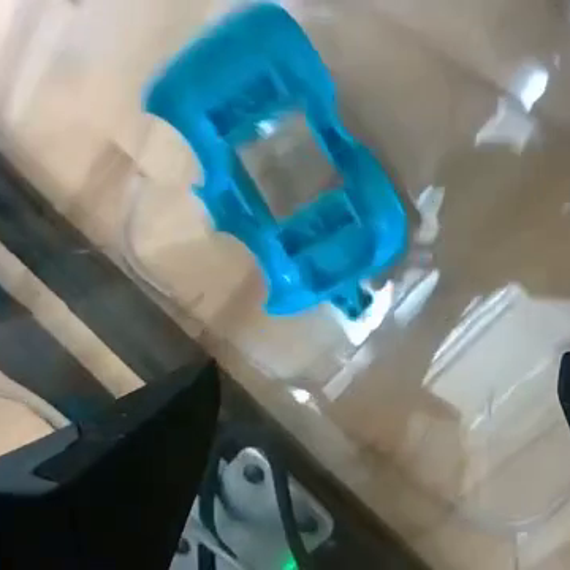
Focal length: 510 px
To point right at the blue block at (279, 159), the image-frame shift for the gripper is up.
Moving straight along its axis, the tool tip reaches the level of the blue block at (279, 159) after 0.116 m.
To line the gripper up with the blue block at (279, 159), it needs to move 0.038 m left.
